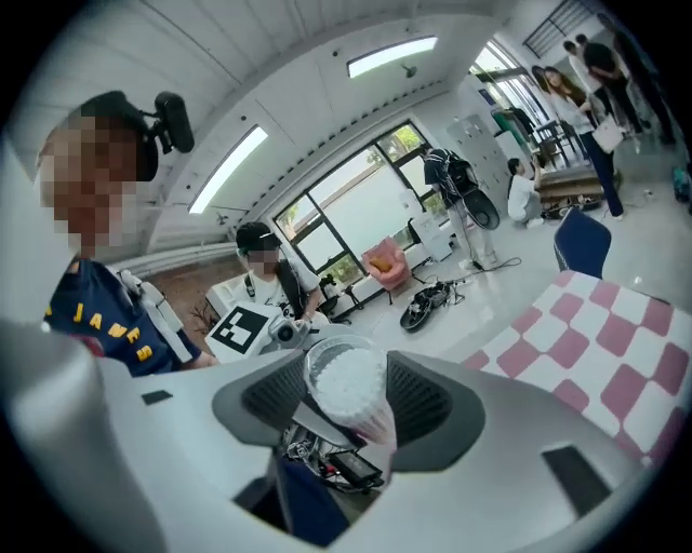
Prompt: Are the camera and pixel <412, 245> separated by more than 1 meter? Answer in JSON.
Response: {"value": true}

Prompt: Need depth of pixel <238, 169> from the camera. Give it in m. Round it. Answer in JSON.
Response: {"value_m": 1.8}

Prompt: From where this photo was taken, how far away is pixel <455, 315> (m)? Round it. Answer in JSON.
Response: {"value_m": 1.4}

